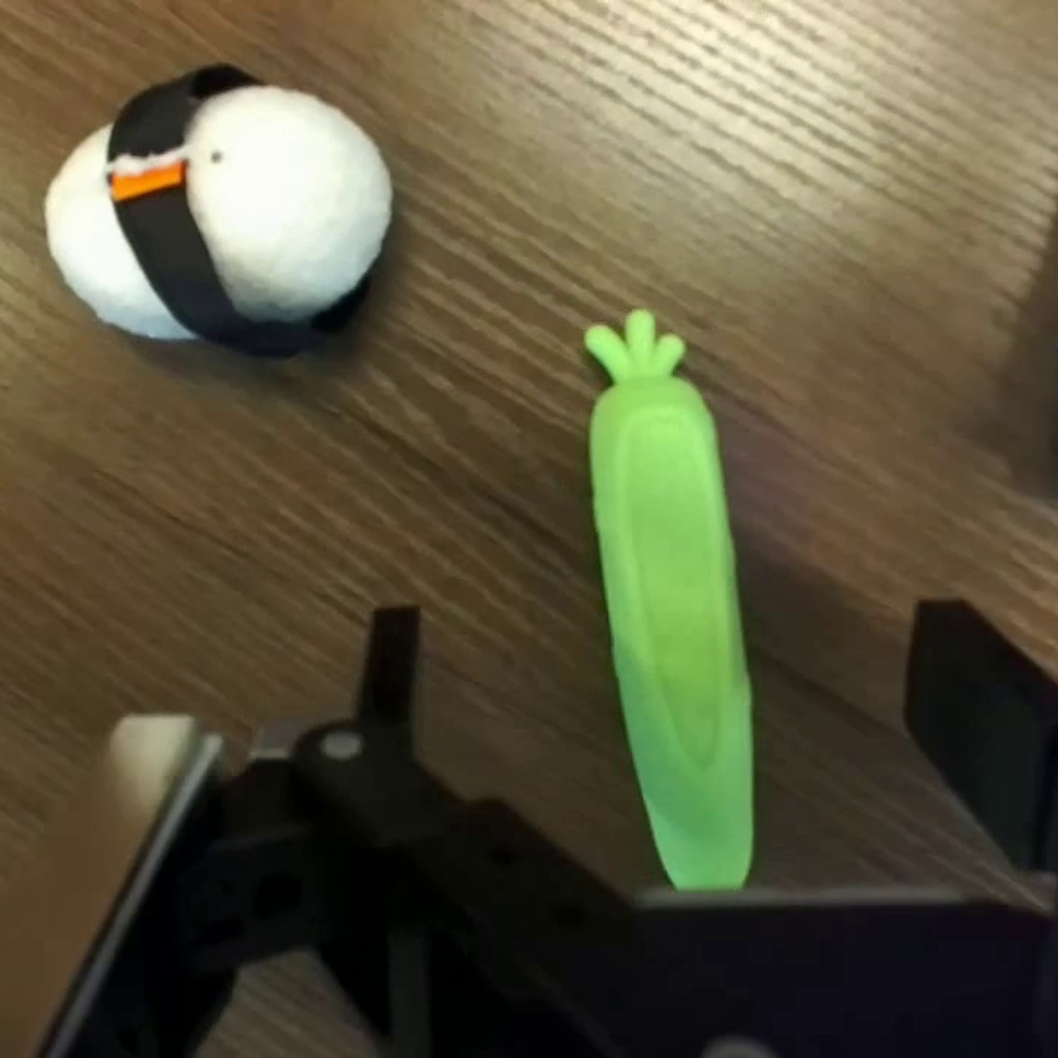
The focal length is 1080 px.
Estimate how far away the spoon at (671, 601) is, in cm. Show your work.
Physical size ≈ 2.1 cm
Opposite edges: (607, 611), (738, 592)
Size in the image = √((738 - 607)² + (611 - 592)²) = 132 px
Distance = focal length · physical size / size in the image = 1080 · 2.1 / 132 = 17.2 cm
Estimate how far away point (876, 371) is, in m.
0.18
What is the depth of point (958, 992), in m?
0.08
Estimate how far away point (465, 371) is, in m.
0.20
